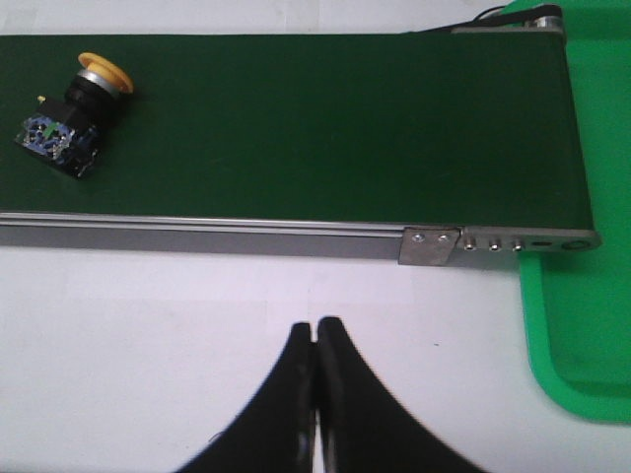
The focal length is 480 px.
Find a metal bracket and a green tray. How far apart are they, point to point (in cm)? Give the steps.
Metal bracket: pixel (426, 246), depth ~ 31.9 cm
Green tray: pixel (577, 296), depth ~ 33.7 cm
Difference in the image plane ~ 11.3 cm
Depth difference = 33.7 - 31.9 = 1.8 cm
Distance = sqrt(difference in the image plane**2 + depth difference**2) = sqrt(11.3**2 + 1.8**2) = 11.4 cm
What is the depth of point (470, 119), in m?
0.319
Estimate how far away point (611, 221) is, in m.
0.355
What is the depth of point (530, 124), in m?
0.314
